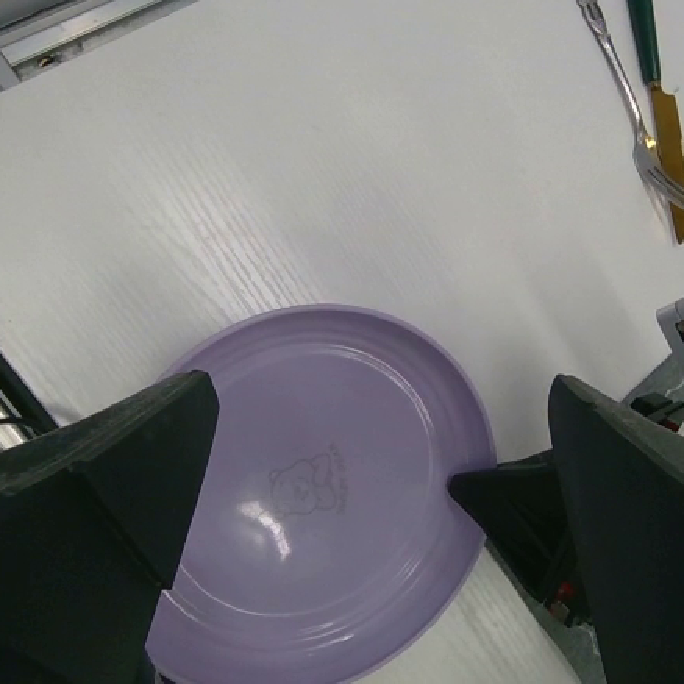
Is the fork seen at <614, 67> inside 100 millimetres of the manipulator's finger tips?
No.
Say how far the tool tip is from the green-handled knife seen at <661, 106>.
376 millimetres.
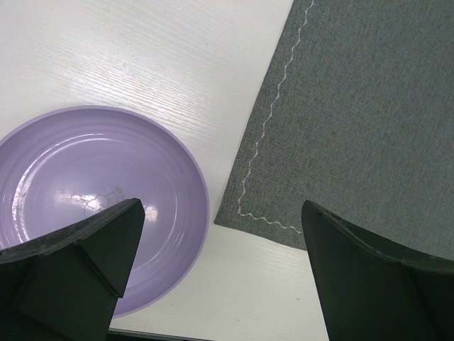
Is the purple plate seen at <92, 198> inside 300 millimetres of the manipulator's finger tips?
Yes.
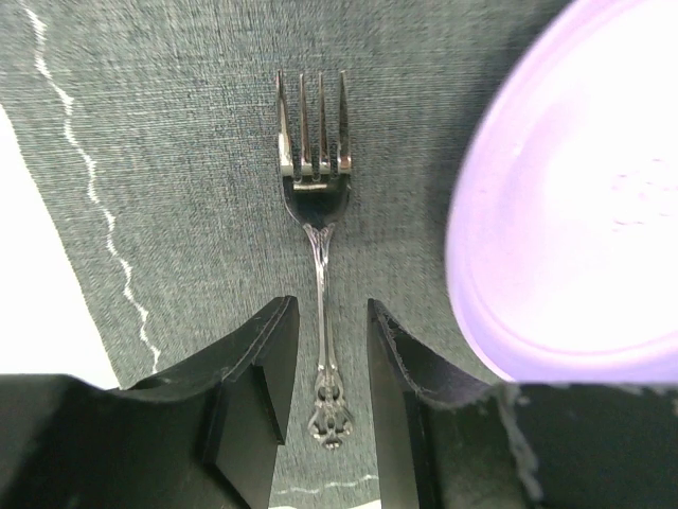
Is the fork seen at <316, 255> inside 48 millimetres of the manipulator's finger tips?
Yes.
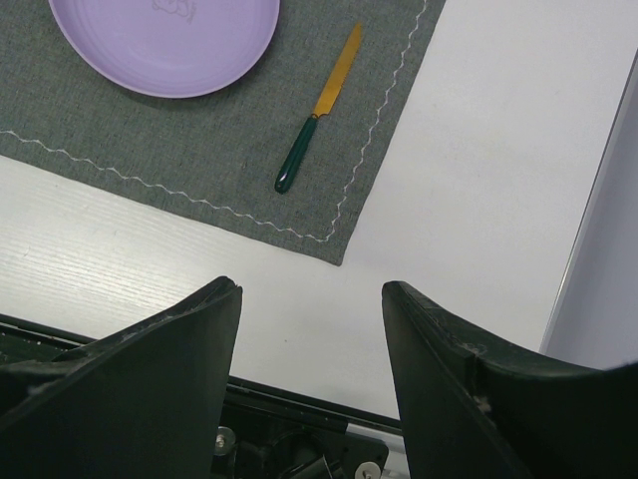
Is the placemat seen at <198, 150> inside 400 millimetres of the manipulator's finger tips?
Yes.
